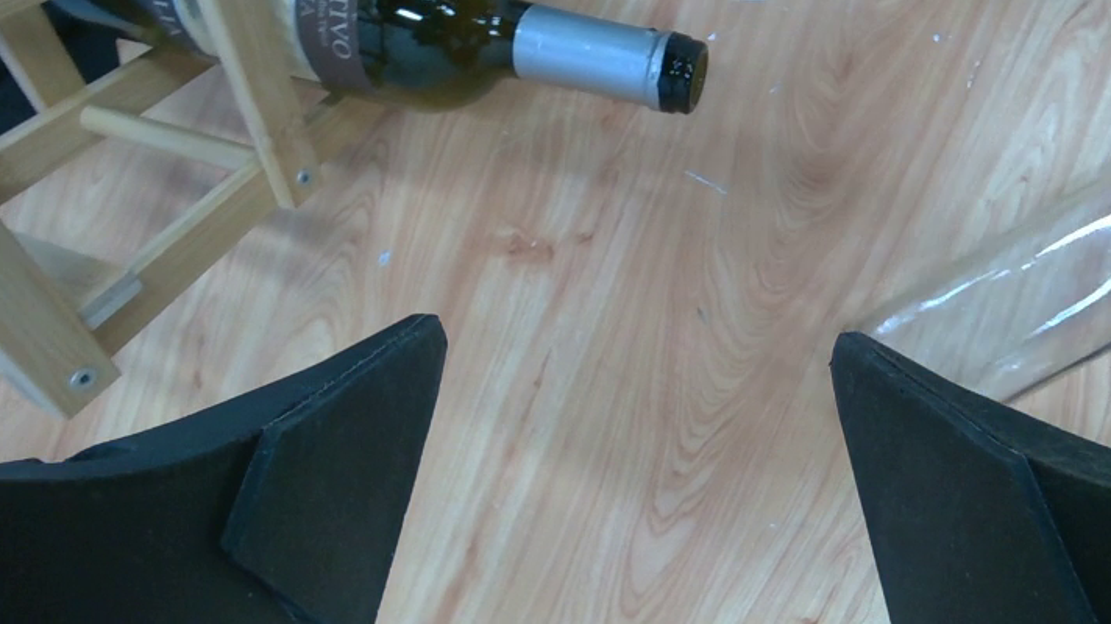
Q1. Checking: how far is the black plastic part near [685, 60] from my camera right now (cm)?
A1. The camera is 23.7 centimetres from the black plastic part near [685, 60].

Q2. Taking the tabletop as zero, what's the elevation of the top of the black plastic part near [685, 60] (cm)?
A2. Its top is 9.3 centimetres up.

